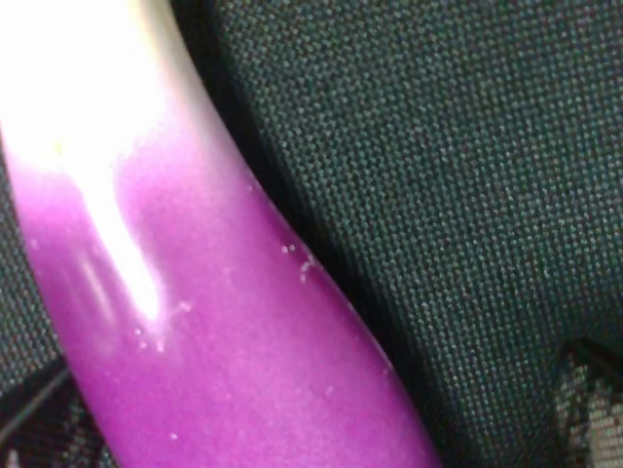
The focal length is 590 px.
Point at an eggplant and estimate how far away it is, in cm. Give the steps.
Position in the image: (217, 351)
Opposite edges: (57, 333), (269, 203)
Size in the image = √((269 - 57)² + (333 - 203)²) = 249 px
Real size ≈ 4.1 cm
Distance from the camera = focal length × real size / size in the image = 590 × 4.1 / 249 = 9.7 cm
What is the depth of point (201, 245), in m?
0.09
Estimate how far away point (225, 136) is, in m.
0.10
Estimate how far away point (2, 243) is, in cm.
12.6
